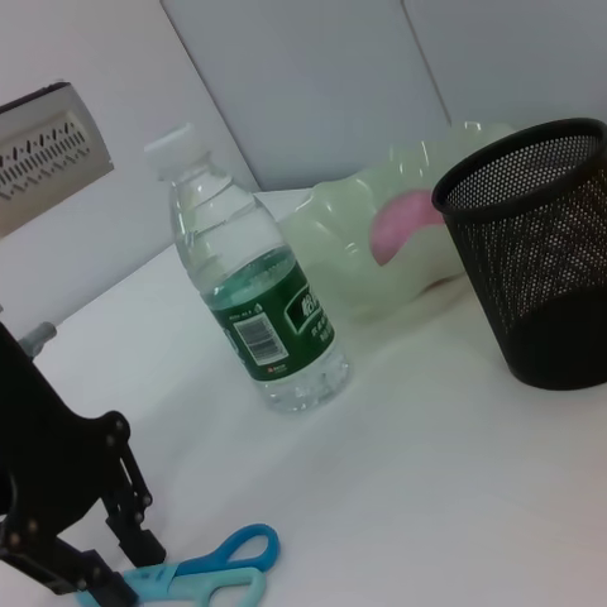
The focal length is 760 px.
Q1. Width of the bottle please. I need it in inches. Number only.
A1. 2.3

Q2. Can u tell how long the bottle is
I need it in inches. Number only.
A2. 7.0

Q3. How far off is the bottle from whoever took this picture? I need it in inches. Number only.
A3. 16.8

